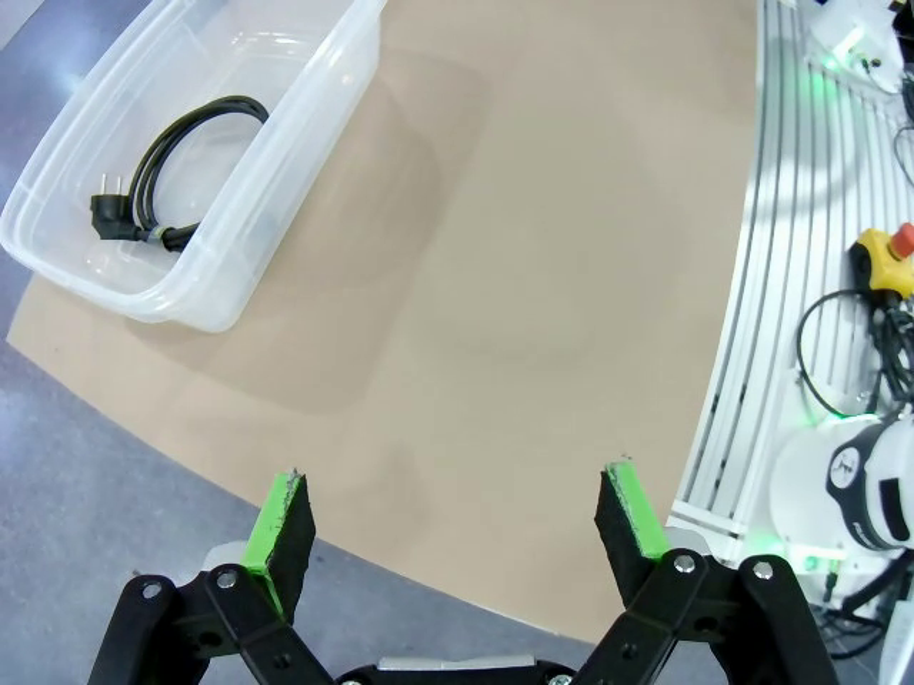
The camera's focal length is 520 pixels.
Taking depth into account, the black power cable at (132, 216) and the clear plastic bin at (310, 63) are 7.8 inches apart.
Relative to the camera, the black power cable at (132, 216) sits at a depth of 14.0 inches.
